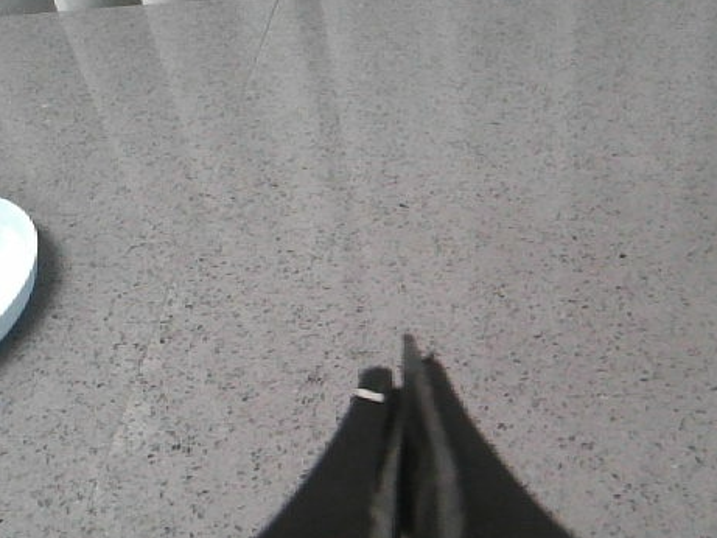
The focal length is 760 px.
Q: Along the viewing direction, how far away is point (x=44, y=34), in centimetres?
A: 71
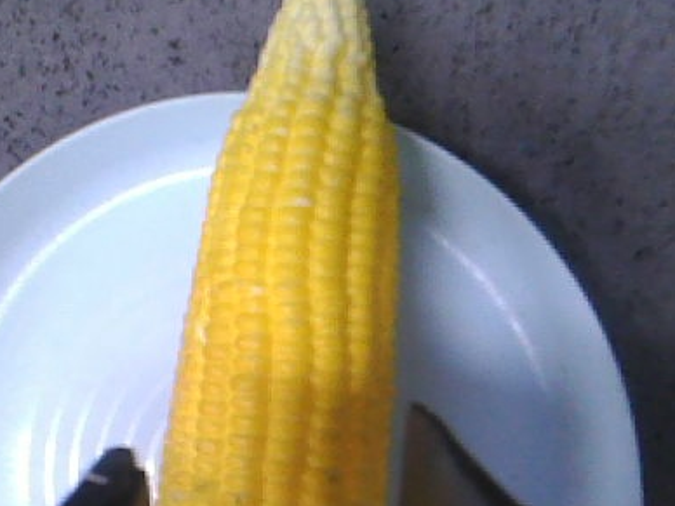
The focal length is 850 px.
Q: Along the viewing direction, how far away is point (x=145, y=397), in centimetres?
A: 22
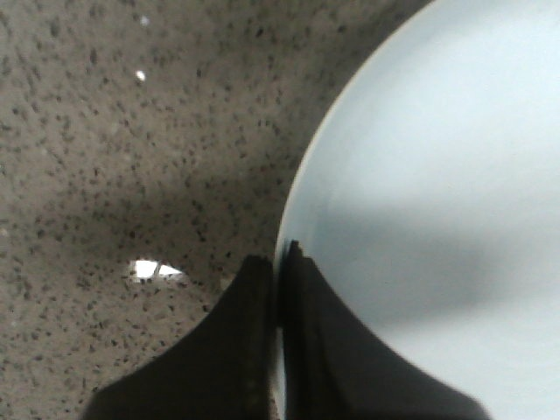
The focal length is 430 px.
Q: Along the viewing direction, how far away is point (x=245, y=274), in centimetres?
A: 11
